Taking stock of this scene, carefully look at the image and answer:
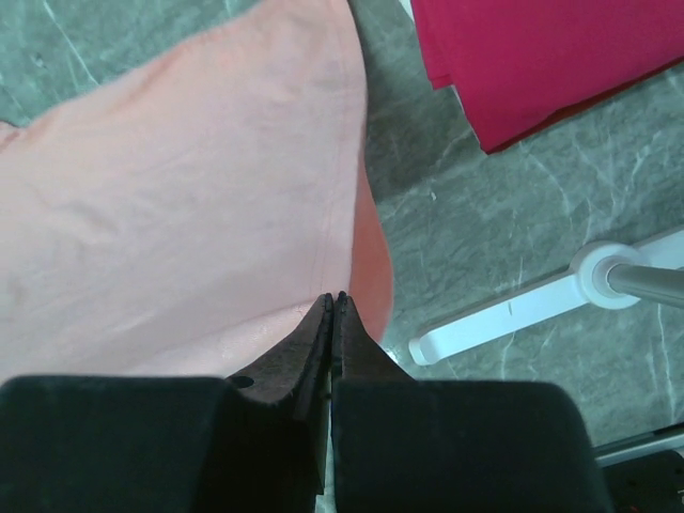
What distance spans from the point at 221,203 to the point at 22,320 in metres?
0.274

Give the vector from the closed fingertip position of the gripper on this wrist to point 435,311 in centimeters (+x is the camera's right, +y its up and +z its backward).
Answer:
(8.9, -3.7, -26.2)

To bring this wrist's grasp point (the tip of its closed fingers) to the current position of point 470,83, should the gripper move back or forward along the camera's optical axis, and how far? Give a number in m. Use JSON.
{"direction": "forward", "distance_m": 0.180}

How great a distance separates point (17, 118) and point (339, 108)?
0.390 meters

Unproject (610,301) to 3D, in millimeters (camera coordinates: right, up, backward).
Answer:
(220, -40, -353)

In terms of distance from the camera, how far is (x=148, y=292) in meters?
0.434

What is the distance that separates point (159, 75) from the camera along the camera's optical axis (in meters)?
0.448

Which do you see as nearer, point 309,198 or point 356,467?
point 356,467

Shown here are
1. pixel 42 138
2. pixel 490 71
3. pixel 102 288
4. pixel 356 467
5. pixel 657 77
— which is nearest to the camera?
pixel 356 467

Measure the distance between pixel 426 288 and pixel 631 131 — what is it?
22.6 centimetres

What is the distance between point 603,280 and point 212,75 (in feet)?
1.381

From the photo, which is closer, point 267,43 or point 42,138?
point 267,43

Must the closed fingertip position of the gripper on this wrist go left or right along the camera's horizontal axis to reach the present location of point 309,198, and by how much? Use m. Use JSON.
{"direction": "left", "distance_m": 0.034}

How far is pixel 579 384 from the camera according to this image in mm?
390

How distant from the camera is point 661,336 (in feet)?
1.225

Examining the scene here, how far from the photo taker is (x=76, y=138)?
0.471 meters

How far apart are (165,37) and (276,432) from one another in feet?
1.657

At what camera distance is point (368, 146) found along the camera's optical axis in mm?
412

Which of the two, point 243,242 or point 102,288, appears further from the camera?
point 102,288

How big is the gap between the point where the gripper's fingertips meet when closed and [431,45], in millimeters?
277

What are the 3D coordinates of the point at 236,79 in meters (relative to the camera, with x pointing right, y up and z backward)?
(-0.117, 0.179, -0.429)

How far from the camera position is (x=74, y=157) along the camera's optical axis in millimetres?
469

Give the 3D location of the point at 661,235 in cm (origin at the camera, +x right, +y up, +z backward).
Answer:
(26.4, 1.6, -35.4)

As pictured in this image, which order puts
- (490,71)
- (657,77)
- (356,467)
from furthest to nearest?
(657,77) > (490,71) > (356,467)

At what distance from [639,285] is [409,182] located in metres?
0.207

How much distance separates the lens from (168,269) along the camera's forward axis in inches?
16.90

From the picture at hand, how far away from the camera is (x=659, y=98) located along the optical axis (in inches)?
14.10
